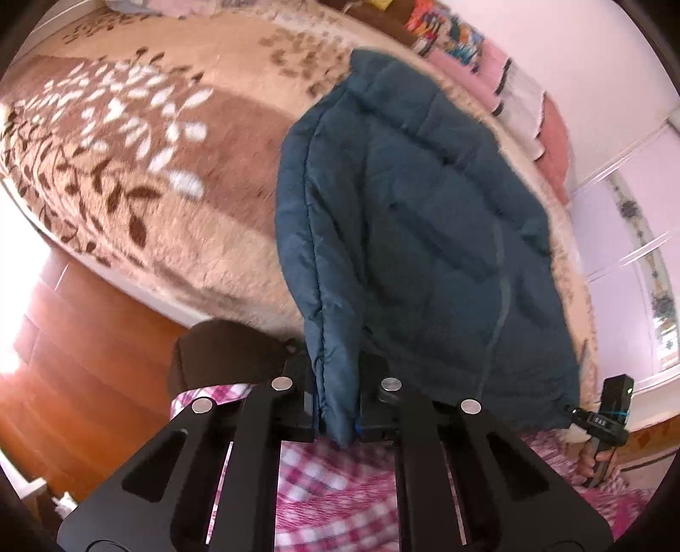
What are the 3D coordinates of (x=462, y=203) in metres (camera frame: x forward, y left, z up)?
(0.259, -0.140, 0.077)

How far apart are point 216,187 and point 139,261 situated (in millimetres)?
89

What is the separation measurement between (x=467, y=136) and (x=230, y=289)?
345mm

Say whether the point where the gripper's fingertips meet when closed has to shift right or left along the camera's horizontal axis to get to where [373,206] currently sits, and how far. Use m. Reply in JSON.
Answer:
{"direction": "right", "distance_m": 0.030}

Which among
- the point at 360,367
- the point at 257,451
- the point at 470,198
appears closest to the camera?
the point at 257,451

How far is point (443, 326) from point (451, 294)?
31mm

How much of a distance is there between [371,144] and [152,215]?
20.2 centimetres

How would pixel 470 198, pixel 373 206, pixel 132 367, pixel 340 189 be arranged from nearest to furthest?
pixel 340 189 → pixel 373 206 → pixel 470 198 → pixel 132 367

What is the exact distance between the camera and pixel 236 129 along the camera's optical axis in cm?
20.0

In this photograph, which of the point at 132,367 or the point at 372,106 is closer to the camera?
the point at 372,106

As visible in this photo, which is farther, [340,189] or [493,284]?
[493,284]

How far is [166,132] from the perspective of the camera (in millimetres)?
168

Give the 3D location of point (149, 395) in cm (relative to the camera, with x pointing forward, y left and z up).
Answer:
(42.5, 41.8, -27.6)

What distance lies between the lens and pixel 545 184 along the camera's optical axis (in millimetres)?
884

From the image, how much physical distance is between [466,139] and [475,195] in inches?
3.28

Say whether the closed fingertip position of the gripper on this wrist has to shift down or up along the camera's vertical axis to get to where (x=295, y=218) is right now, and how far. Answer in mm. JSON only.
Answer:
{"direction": "up", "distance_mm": 61}

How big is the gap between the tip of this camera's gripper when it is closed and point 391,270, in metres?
0.081

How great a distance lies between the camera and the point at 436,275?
0.210 meters

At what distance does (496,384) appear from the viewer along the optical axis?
0.213m

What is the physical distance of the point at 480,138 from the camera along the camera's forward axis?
0.994 feet

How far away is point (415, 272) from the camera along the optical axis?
0.655 ft

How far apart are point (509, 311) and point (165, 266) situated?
0.339 meters

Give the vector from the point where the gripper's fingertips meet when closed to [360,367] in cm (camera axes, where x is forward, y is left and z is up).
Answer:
(-4.0, -0.9, 0.1)

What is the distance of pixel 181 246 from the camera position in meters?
0.164

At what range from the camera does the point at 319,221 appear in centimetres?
11.7

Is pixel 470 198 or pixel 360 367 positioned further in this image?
pixel 470 198

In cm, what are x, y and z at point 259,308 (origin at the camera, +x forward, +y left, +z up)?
(18.7, 5.7, -2.6)
